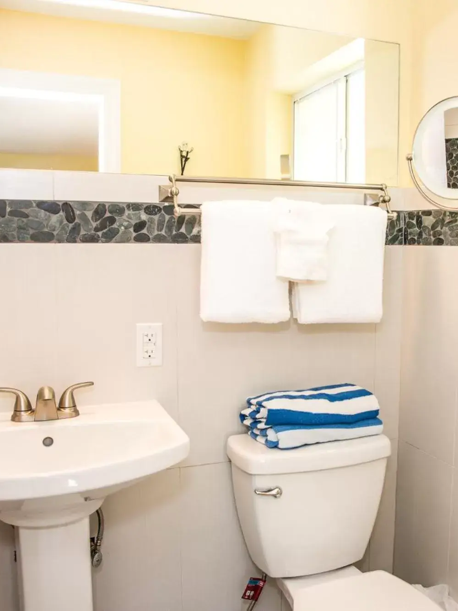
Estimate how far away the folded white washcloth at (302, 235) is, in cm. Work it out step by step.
Endpoints: (302, 201), (302, 282)
True size ≈ 20.9 cm
Size in pixels = 282 - 201 = 81 px
Focal length ≈ 640 px
Distance from the camera = focal length · true size / size in pixels = 640 · 20.9 / 81 = 165.1 cm
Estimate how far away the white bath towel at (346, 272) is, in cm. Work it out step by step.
Endpoints: (339, 204), (339, 324)
True size ≈ 32.8 cm
Size in pixels = 324 - 204 = 120 px
Distance from the camera = focal length · true size / size in pixels = 640 · 32.8 / 120 = 174.9 cm
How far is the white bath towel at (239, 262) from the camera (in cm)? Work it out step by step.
Endpoints: (243, 200), (243, 324)
True size ≈ 31.7 cm
Size in pixels = 324 - 200 = 124 px
Distance from the camera = focal length · true size / size in pixels = 640 · 31.7 / 124 = 163.6 cm
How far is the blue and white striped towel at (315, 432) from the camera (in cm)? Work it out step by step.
Endpoints: (251, 438), (382, 428)
True size ≈ 35.0 cm
Size in pixels = √((382 - 251)² + (438 - 428)²) = 131 px
Distance from the camera = focal length · true size / size in pixels = 640 · 35.0 / 131 = 171.0 cm
